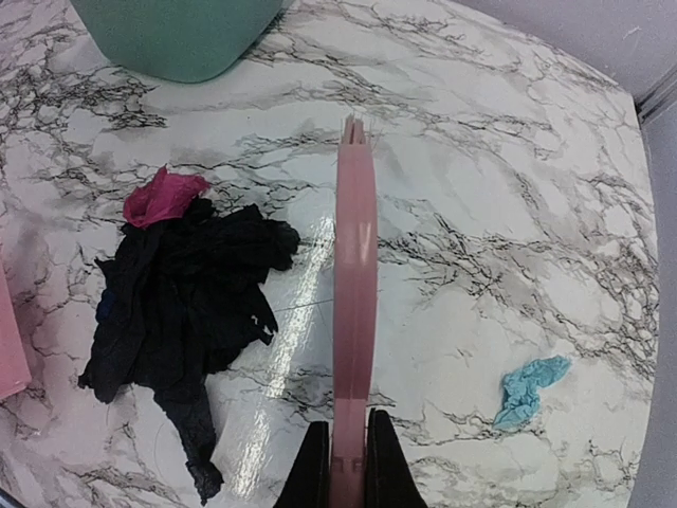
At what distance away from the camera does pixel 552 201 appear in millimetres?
312

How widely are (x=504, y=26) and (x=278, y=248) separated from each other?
1.404 ft

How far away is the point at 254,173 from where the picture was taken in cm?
29.4

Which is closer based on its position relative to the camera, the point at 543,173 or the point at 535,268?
the point at 535,268

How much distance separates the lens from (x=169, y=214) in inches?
9.87

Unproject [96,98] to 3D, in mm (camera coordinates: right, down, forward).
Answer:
(-247, -161, 308)

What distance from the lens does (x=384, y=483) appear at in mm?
64

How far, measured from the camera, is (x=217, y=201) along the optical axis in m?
0.284

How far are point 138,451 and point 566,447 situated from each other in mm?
357

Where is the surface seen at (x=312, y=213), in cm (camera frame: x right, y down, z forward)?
(-1.3, -3.0, 28.7)

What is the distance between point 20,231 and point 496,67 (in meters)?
0.540

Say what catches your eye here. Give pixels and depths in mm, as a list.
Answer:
- brush (354,307): 79 mm
- light-blue scrap (529,386): 249 mm

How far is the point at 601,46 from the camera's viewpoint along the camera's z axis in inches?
14.39

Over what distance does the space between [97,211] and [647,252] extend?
1.878 feet

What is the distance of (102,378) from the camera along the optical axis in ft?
0.722

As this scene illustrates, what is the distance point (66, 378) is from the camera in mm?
230

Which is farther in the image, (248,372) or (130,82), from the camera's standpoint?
(130,82)

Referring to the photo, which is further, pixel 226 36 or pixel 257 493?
pixel 226 36
